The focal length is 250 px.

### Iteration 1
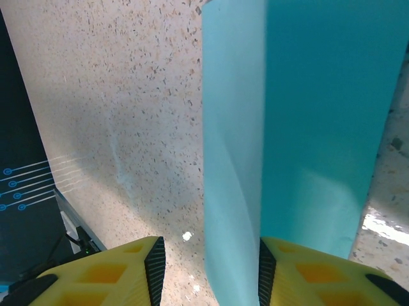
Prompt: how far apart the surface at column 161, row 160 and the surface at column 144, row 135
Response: 2.9 cm

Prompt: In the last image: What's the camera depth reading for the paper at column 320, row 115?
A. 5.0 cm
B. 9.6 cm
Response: B


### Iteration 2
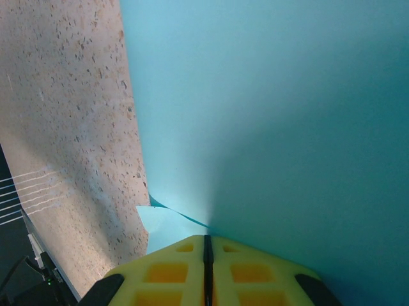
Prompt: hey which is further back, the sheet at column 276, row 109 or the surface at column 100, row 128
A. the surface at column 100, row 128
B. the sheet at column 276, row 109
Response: A

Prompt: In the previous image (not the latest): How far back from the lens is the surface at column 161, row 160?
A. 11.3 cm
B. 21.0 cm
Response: B


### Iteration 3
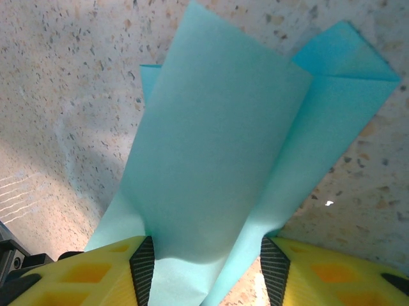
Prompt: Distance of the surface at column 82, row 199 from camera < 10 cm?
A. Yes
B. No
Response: B

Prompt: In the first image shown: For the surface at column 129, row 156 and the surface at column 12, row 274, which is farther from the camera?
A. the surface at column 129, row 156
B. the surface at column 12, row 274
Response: B

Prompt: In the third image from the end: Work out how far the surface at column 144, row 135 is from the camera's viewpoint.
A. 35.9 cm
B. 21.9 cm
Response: B

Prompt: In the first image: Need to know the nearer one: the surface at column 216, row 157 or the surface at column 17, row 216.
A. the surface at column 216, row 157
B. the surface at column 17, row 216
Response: A

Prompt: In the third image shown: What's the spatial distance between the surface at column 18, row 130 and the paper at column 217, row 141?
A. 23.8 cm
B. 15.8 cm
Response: A

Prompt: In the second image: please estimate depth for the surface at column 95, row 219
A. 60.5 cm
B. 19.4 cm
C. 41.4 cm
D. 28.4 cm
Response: B

